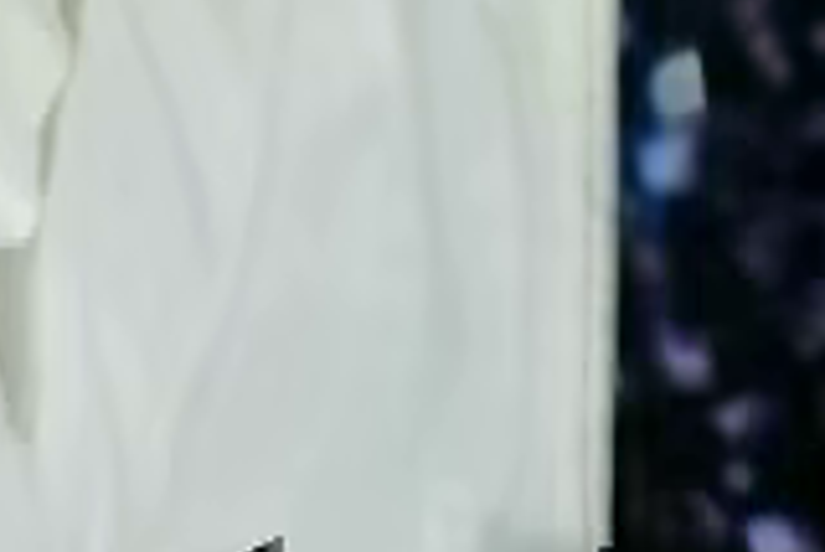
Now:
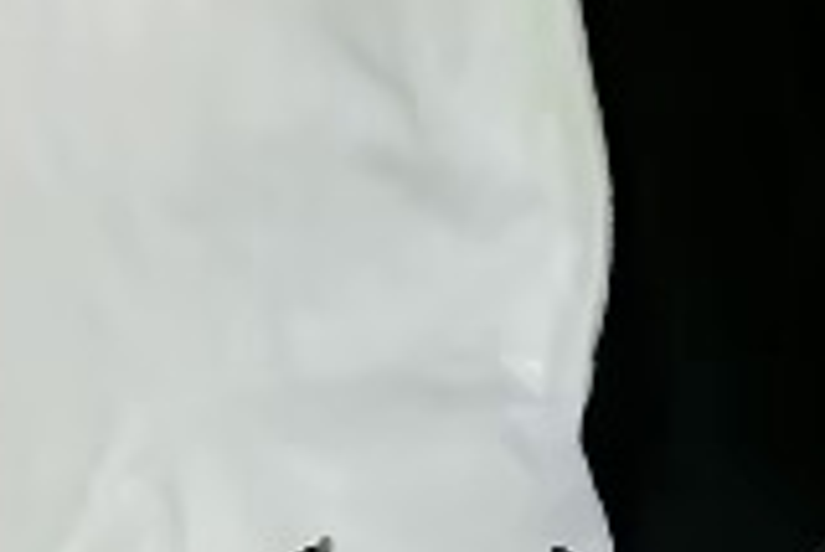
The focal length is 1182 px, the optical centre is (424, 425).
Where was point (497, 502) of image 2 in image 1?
out of view
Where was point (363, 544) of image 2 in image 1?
out of view
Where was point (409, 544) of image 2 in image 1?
out of view
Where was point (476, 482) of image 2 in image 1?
out of view
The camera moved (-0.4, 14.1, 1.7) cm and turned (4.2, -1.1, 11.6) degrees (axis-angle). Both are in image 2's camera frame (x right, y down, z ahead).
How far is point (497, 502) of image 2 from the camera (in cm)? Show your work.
Same point in image 1: out of view, so can't triangulate
Estimated depth ≈ 25.5 cm
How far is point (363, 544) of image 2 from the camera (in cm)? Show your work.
Same point in image 1: out of view, so can't triangulate
Estimated depth ≈ 28.9 cm
